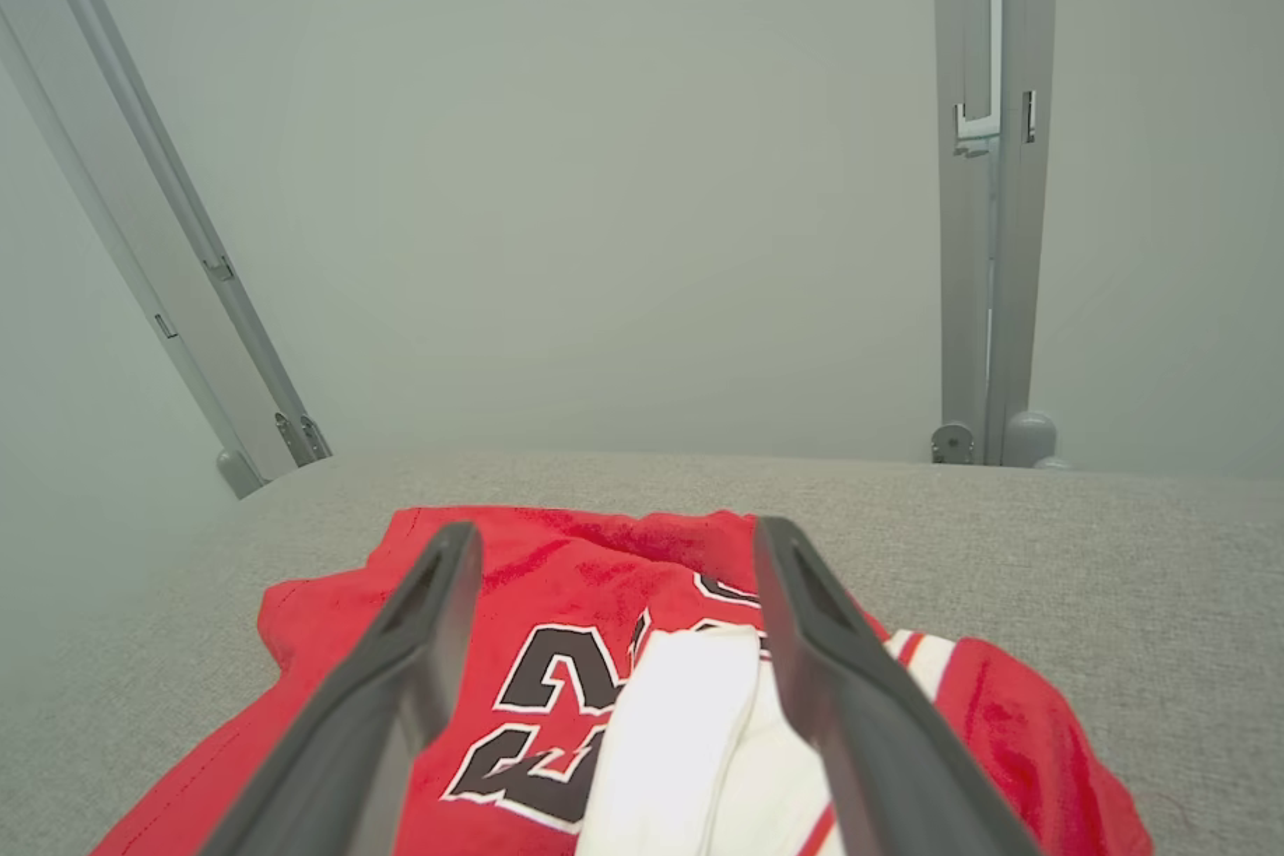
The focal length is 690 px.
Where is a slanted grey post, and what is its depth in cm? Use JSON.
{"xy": [161, 265], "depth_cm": 95.0}
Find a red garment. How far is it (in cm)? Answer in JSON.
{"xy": [571, 579], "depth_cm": 32.0}
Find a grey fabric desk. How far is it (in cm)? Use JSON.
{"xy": [1266, 658], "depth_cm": 21.9}
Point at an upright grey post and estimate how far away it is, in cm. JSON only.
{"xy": [976, 238], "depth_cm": 54.7}
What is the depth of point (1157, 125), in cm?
45.8
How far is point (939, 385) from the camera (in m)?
0.622
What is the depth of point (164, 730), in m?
0.334
